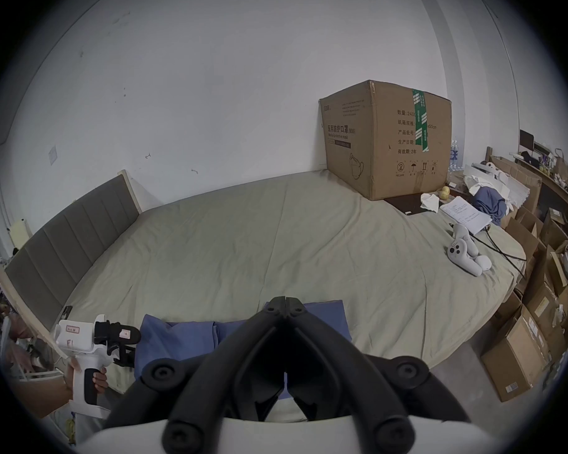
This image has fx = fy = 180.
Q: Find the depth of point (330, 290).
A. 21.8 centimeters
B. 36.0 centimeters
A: B
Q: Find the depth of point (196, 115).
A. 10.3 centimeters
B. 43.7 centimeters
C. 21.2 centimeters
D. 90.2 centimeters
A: D
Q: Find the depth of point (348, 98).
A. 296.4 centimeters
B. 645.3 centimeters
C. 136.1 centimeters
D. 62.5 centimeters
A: D
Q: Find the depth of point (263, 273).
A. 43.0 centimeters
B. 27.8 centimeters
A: A
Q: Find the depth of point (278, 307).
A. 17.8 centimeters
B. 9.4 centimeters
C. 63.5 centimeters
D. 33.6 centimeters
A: B
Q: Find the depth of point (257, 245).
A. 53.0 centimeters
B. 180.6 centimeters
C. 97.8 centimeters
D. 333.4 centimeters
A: A
